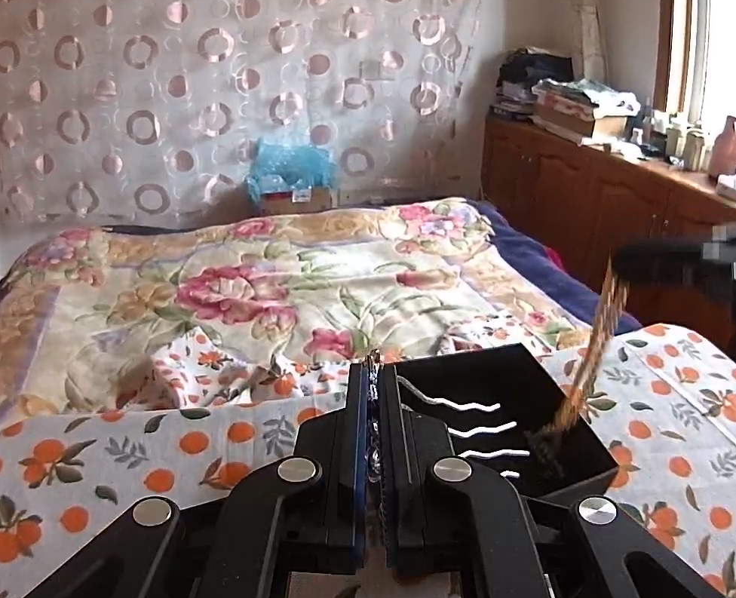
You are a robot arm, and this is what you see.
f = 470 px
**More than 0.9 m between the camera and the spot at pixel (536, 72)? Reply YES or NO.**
YES

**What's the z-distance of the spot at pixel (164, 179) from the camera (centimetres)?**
183.2 cm

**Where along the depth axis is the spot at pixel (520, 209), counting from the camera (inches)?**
80.9 in

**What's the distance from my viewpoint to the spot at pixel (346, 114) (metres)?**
1.958 m

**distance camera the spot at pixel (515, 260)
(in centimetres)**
123.7 cm

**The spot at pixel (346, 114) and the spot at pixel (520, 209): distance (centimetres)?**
91.4 cm

